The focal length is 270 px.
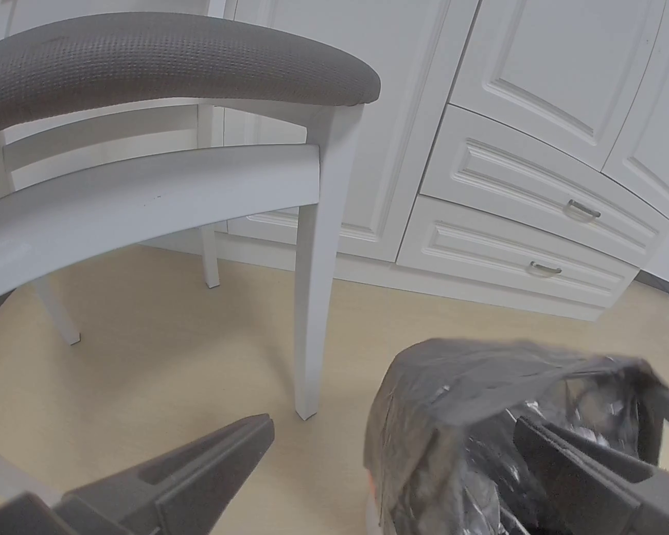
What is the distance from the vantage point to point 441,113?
0.420m

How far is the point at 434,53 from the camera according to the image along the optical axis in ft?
1.195

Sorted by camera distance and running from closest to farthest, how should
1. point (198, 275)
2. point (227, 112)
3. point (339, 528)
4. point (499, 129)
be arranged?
point (339, 528)
point (499, 129)
point (227, 112)
point (198, 275)

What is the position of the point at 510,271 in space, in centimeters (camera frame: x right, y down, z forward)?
(44.5, 0.4, 58.6)

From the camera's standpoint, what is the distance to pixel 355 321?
57.2 centimetres

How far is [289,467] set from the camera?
0.321 metres

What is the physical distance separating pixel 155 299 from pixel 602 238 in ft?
3.599

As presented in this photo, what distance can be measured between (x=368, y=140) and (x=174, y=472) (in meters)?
0.518

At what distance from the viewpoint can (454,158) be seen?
0.460 metres

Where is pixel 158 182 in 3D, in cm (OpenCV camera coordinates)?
(-8.3, -4.0, 11.5)

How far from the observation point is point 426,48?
1.188 ft

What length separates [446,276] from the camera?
63.0 cm

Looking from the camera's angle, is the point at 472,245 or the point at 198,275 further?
the point at 198,275

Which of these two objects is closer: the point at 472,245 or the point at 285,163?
the point at 285,163

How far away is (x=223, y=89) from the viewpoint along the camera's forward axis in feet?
0.306

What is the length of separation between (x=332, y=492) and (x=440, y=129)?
613mm

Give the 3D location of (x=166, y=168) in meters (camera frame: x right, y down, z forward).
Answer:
(-0.079, -0.046, 0.115)

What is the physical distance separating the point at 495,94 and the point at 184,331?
0.730 metres

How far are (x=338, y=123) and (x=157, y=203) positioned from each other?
110 millimetres

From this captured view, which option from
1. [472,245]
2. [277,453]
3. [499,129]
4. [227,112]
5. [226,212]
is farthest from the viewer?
[472,245]

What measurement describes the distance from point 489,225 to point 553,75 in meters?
0.340

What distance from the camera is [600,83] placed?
30.1 cm
